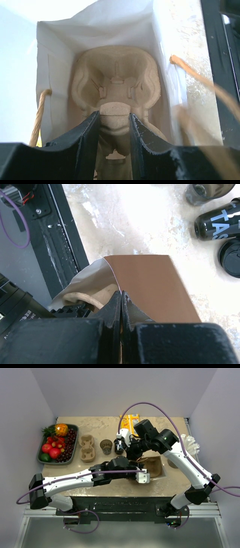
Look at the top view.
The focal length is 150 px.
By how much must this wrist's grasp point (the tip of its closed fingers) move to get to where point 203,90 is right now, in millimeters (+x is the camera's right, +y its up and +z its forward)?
(193, 26, 184)

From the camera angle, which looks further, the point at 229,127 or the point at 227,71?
the point at 227,71

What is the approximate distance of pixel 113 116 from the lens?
0.14m

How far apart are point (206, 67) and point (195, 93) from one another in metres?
0.07

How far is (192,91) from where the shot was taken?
1.128ft

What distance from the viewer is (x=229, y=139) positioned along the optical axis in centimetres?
28.6

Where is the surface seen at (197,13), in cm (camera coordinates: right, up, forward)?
(19.9, 20.5, 38.1)

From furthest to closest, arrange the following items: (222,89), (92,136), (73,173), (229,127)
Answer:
(222,89)
(229,127)
(92,136)
(73,173)

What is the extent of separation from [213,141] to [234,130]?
0.144ft

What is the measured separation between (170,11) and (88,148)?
0.46 meters

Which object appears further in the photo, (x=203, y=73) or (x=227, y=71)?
(x=203, y=73)

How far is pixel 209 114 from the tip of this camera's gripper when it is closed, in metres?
0.26

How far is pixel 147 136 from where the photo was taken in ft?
0.28

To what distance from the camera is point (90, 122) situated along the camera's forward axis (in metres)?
0.11

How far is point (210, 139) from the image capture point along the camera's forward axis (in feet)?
0.99

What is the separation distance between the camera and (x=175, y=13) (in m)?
0.42

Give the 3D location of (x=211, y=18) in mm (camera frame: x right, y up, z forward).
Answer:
(221, 179, 358)

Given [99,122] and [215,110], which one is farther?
[215,110]

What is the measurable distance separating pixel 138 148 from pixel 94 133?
1.78 inches

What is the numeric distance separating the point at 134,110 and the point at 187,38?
0.33 meters

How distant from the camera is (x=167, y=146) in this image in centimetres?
6.8

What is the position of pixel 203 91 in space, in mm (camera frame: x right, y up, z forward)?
(185, 0, 331)

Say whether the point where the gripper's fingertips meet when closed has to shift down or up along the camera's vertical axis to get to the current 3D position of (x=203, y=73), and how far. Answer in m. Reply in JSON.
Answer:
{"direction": "up", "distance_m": 0.067}

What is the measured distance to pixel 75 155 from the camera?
0.230ft

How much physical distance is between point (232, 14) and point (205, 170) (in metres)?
0.30

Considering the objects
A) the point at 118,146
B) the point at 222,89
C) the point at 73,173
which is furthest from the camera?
the point at 222,89

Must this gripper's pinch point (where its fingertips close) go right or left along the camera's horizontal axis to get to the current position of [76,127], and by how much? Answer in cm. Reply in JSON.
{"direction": "left", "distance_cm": 2.3}
